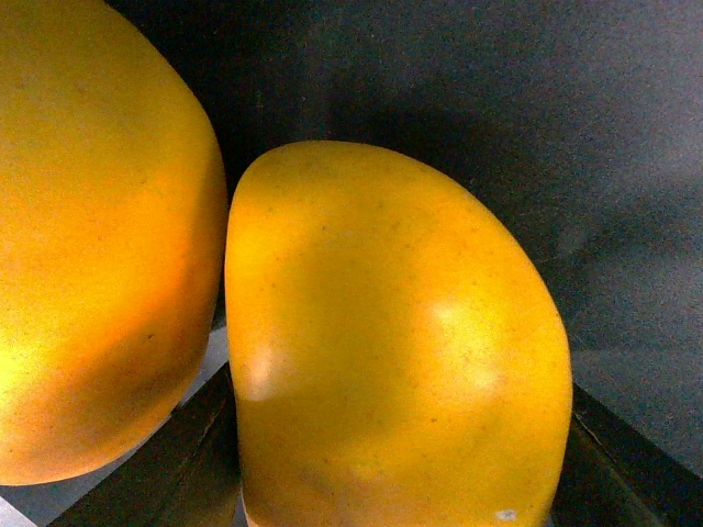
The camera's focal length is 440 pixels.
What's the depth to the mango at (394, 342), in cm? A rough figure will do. 6 centimetres
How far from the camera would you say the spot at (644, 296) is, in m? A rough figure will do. 0.09 metres
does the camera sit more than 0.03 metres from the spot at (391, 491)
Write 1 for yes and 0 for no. 1
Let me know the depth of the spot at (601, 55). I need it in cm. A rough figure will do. 8 centimetres
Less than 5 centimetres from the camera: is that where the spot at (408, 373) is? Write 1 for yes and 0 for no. 0
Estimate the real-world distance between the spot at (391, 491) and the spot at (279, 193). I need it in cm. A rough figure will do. 5 centimetres
